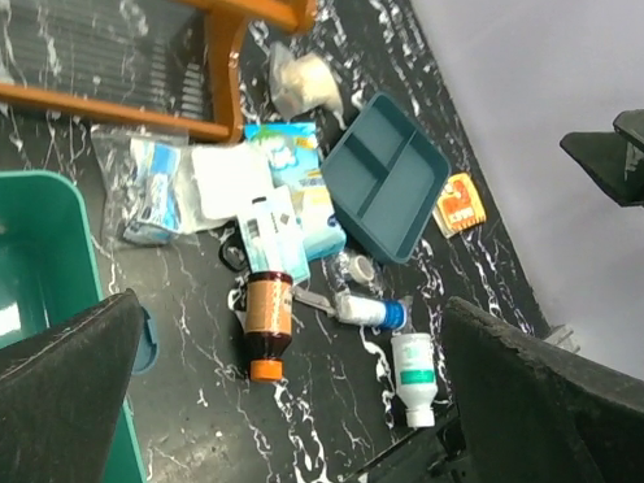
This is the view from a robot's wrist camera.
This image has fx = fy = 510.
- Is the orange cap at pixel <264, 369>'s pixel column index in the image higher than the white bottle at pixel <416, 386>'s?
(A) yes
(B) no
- B
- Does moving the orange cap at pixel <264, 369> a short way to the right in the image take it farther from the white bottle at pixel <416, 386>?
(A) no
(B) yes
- A
